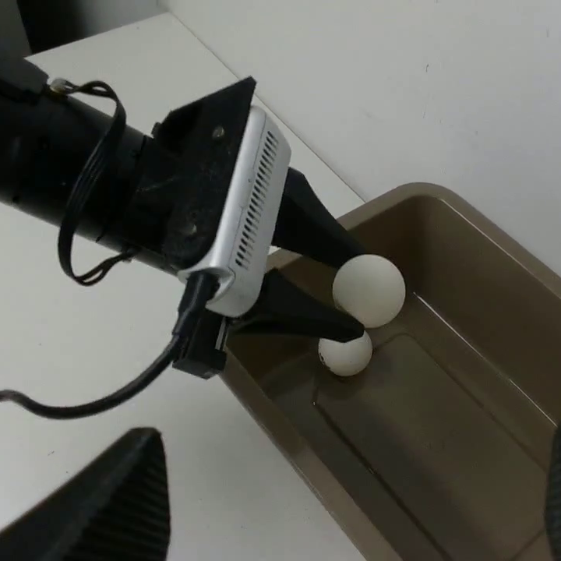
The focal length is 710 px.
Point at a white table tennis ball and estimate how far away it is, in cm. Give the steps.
Pixel: (368, 285)
Endpoints: (342, 266), (399, 311)
Span in the image = √((399 − 342)² + (311 − 266)²) = 73 px
True span ≈ 4.0 cm
Depth = focal length × true span / span in the image = 710 × 4.0 / 73 = 38.9 cm
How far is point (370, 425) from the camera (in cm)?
51.6
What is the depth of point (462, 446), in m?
0.51
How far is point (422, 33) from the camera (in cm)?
50.4
